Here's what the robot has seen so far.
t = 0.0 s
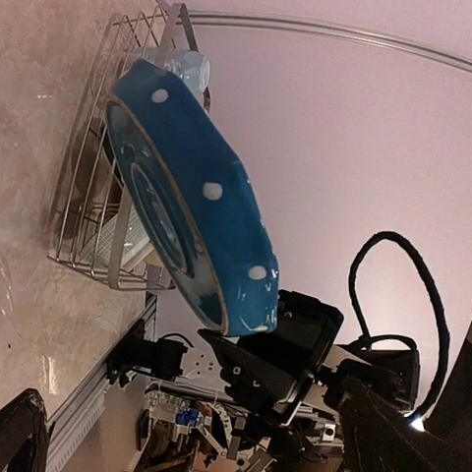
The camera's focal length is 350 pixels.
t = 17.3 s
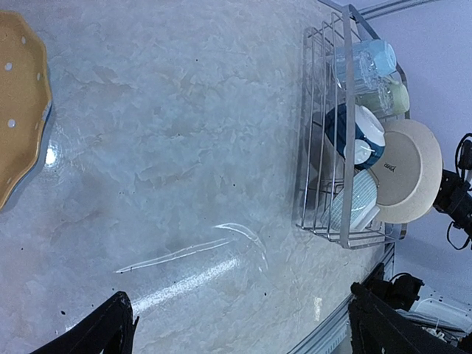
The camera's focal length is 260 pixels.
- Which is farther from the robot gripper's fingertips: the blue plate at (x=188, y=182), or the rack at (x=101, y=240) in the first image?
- The rack
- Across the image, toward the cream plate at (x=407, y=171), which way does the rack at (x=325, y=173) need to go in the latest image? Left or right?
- Right
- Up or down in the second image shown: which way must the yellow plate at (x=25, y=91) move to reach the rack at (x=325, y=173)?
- Down
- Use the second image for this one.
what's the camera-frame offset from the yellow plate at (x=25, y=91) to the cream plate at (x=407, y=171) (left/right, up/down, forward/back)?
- 47.0 cm right; 6.3 cm down; 21.4 cm forward
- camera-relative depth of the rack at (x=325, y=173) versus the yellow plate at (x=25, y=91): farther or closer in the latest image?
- Farther
